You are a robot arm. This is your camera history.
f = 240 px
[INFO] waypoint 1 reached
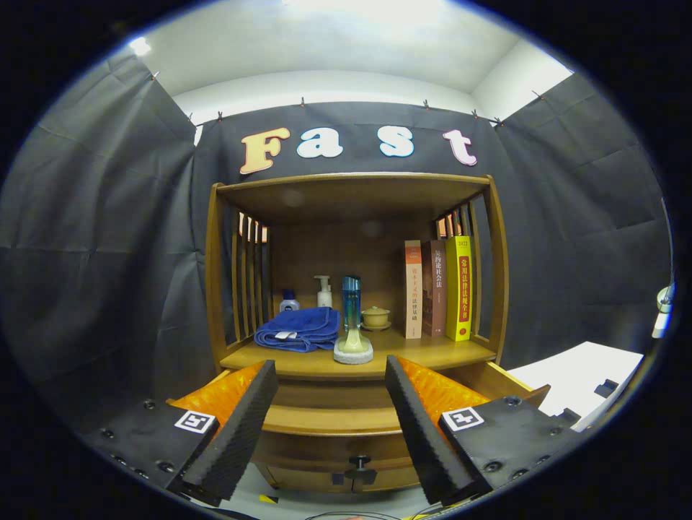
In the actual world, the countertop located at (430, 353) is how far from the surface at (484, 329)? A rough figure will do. The vector from the countertop located at (430, 353) to the surface at (484, 329) has a length of 819 millimetres.
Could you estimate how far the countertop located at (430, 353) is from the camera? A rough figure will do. The depth of the countertop located at (430, 353) is 431 millimetres.
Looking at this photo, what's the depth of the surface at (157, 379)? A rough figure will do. Along the camera's viewing axis, the surface at (157, 379) is 664 millimetres out.
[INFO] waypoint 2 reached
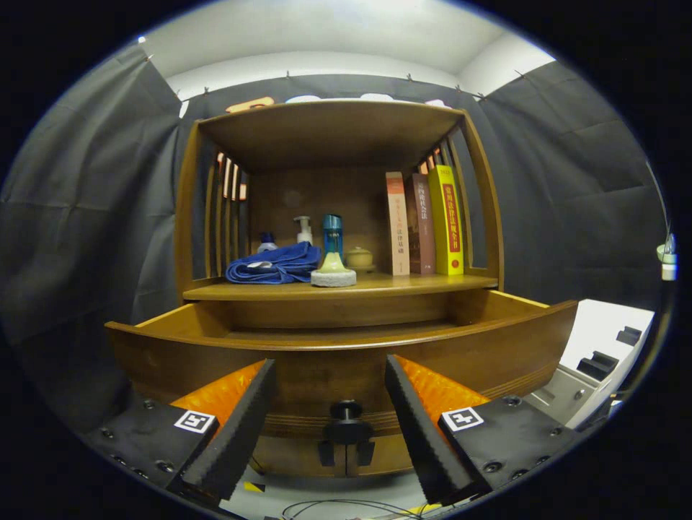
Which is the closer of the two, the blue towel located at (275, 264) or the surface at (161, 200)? In the depth comparison of the blue towel located at (275, 264) and the surface at (161, 200), the closer one is the blue towel located at (275, 264).
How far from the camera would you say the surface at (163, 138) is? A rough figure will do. The camera is separated from the surface at (163, 138) by 900 millimetres.
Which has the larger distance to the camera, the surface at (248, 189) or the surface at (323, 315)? Seen from the camera, of the surface at (248, 189) and the surface at (323, 315) the further one is the surface at (248, 189).
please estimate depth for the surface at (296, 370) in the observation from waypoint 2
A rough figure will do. The surface at (296, 370) in the observation from waypoint 2 sits 158 millimetres from the camera.
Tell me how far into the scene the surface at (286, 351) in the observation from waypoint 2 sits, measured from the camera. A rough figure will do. The distance from the camera to the surface at (286, 351) in the observation from waypoint 2 is 158 millimetres.
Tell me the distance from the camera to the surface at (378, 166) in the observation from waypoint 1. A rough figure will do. The surface at (378, 166) in the observation from waypoint 1 sits 1194 millimetres from the camera.
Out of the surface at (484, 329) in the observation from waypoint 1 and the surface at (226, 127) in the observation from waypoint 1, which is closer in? In the depth comparison of the surface at (484, 329) in the observation from waypoint 1 and the surface at (226, 127) in the observation from waypoint 1, the closer one is the surface at (484, 329) in the observation from waypoint 1.
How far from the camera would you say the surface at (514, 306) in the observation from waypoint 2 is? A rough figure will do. The picture puts the surface at (514, 306) in the observation from waypoint 2 at a depth of 285 millimetres.
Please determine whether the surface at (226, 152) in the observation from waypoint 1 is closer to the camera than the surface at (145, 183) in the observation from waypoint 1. nope
